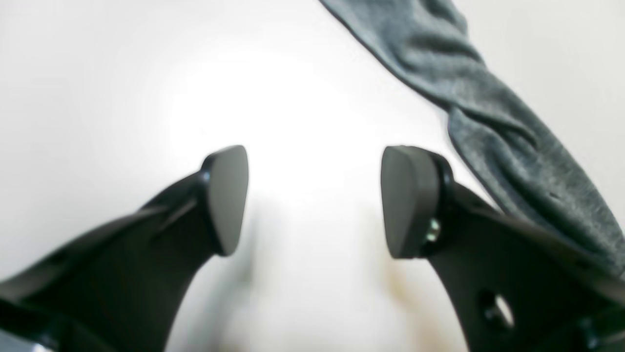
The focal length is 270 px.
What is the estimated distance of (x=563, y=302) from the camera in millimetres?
49

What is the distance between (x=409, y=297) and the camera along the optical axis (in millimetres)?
176

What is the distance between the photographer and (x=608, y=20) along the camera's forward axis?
9.71 inches

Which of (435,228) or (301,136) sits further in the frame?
(301,136)

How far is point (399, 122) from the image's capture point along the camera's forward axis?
20.5cm

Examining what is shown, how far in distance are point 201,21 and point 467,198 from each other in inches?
8.85

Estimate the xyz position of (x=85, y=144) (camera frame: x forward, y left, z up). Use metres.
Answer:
(0.176, 0.156, 0.023)

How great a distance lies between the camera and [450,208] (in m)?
0.077

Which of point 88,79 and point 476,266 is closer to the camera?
point 476,266

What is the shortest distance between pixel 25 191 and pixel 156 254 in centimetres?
17.9

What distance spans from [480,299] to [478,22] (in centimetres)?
25.7

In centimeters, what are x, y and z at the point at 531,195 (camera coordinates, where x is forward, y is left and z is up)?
(19.6, -15.9, -1.2)

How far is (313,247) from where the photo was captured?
17.7 cm

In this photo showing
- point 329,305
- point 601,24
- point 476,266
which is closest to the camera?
point 476,266

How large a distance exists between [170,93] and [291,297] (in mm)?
164

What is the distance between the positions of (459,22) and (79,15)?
30.6 cm

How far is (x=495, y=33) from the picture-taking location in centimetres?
23.3

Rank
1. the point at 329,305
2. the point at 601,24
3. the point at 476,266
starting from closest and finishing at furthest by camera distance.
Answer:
the point at 476,266, the point at 329,305, the point at 601,24

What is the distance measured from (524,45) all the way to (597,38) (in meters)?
0.079

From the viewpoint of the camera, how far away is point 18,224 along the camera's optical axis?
0.532 feet

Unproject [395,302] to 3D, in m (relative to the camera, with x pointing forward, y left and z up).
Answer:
(0.174, -0.051, -0.081)

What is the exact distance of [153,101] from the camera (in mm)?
187
